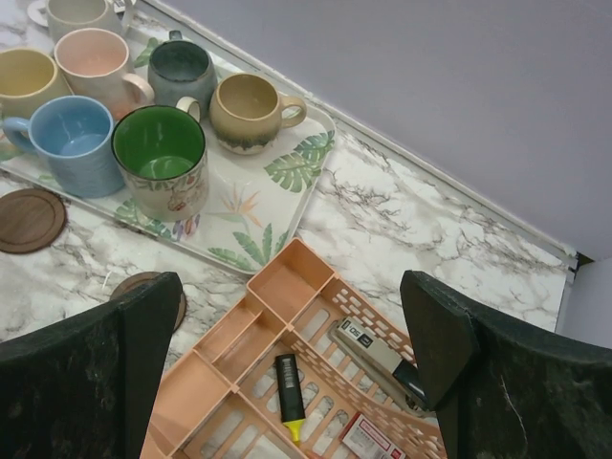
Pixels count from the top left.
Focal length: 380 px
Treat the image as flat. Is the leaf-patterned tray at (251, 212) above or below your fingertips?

above

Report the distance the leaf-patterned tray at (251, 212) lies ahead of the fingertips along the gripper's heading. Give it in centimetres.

27.9 centimetres

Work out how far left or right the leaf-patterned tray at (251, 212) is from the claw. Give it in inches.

2.7 inches to the left

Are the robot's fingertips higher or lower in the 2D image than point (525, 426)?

higher

